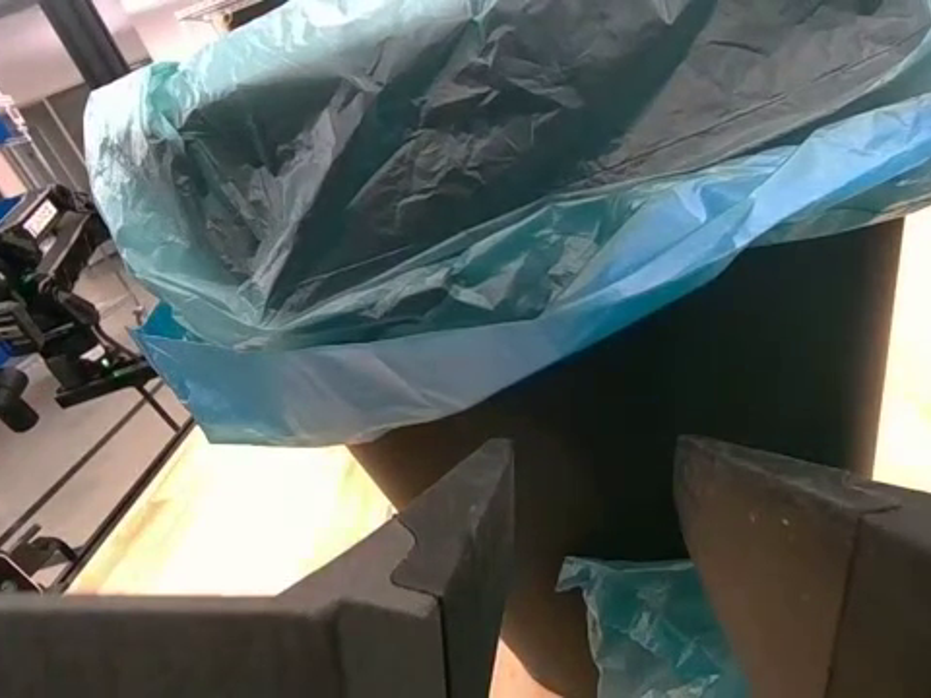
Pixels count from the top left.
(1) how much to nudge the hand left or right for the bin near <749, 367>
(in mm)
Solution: The lateral offset of the bin near <749, 367> from the gripper fingertips is 42 mm right.
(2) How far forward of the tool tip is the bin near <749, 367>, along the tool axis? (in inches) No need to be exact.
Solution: The approach depth from the fingertips to the bin near <749, 367> is about 2 in.
